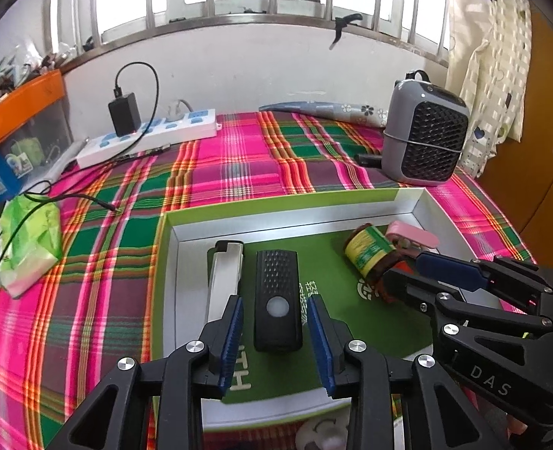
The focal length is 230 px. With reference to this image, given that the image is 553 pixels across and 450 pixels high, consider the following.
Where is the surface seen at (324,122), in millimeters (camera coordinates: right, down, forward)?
(88, -188, 393)

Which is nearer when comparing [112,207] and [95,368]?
[95,368]

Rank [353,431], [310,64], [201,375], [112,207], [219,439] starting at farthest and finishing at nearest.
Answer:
[310,64] > [112,207] > [219,439] > [201,375] > [353,431]

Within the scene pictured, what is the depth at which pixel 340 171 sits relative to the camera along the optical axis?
26.4 cm

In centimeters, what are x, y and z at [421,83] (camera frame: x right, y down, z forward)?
(15.3, -15.3, 18.1)

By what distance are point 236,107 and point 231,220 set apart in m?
0.44

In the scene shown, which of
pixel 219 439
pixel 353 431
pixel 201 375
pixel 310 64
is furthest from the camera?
pixel 310 64

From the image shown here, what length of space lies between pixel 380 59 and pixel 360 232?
1.957 ft

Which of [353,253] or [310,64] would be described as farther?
[310,64]

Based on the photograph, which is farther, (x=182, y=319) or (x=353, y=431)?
(x=182, y=319)

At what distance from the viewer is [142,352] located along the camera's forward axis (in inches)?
4.73

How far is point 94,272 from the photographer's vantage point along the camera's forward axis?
0.16m

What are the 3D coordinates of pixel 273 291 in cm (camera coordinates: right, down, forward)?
(-0.2, 3.9, 13.4)

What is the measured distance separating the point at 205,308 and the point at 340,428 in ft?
0.37

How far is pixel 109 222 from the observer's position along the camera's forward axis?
203mm

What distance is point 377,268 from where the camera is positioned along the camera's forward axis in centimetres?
14.7

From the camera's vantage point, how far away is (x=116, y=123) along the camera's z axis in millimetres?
284

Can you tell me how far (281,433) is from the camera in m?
0.09

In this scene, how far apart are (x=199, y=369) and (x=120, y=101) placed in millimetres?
378

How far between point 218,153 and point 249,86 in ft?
0.98

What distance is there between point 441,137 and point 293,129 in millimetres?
228

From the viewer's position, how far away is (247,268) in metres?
0.17

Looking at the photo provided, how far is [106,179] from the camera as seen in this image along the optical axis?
0.26 m
